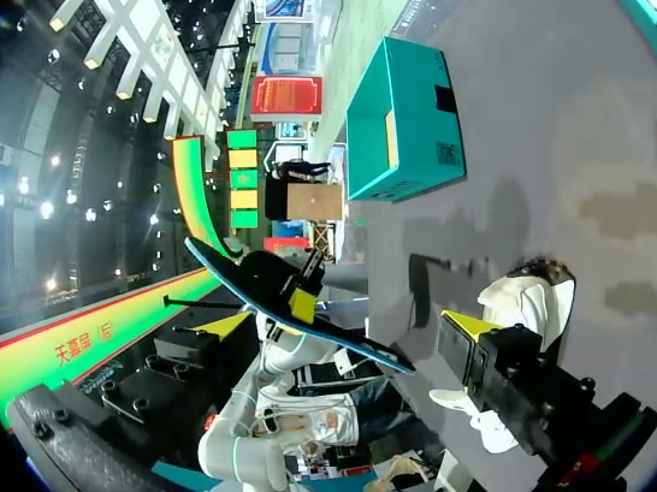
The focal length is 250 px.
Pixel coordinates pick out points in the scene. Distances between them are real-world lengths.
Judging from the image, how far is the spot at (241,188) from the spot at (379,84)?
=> 7.5 m
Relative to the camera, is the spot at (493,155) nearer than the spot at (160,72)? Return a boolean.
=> true
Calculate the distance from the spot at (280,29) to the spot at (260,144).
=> 3.9 m
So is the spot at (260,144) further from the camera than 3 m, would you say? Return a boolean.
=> true
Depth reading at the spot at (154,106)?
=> 4.7 m
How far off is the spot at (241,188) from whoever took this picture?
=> 7.4 m
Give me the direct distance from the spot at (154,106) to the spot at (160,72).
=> 0.9 m
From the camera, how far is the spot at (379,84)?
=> 0.6 m
